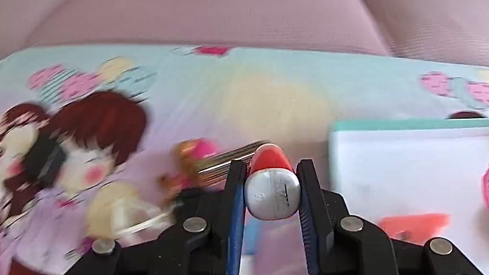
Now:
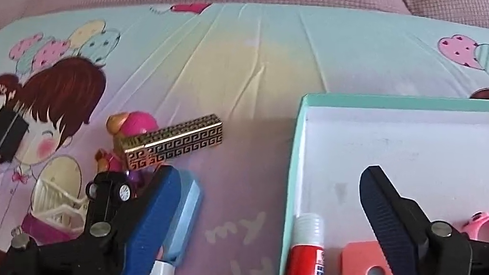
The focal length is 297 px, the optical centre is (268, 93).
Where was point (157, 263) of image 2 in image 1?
[242, 257]
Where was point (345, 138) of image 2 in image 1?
[363, 153]
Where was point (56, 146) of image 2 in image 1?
[108, 172]
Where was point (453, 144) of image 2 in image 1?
[440, 153]
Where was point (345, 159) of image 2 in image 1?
[366, 170]
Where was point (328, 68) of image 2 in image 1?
[341, 102]
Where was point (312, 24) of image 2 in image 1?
[322, 67]
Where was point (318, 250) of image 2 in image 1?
hidden
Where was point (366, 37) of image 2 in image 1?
[366, 77]
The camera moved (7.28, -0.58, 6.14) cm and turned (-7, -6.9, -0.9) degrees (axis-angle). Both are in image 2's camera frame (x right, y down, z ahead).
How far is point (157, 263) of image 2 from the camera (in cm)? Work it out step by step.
In image 1: (242, 257)
Lens distortion: too large to triangulate
Estimated depth ≈ 15.4 cm
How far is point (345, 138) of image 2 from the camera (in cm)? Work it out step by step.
In image 1: (363, 153)
Lens distortion: too large to triangulate
Estimated depth ≈ 22.3 cm
